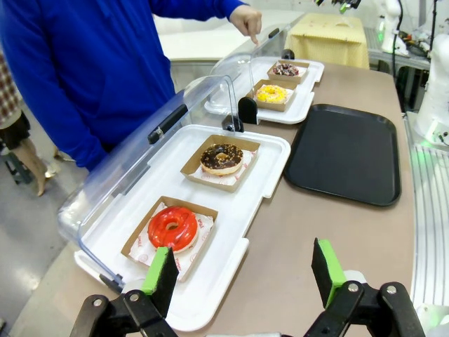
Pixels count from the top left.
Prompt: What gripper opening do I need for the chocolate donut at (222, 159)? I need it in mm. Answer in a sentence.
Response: To grasp the chocolate donut at (222, 159), the gripper must open about 93 millimeters.

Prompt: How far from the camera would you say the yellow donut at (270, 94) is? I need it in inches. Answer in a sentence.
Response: The yellow donut at (270, 94) is at a depth of 28.9 inches.

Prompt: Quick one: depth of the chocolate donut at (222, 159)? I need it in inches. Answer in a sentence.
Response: The camera is separated from the chocolate donut at (222, 159) by 21.9 inches.

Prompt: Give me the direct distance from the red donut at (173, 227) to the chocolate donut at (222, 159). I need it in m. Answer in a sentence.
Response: The chocolate donut at (222, 159) lies at a distance from the red donut at (173, 227) of about 0.192 meters.

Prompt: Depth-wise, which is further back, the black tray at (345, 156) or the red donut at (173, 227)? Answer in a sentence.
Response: Of the two, the black tray at (345, 156) and the red donut at (173, 227), the farther is the black tray.

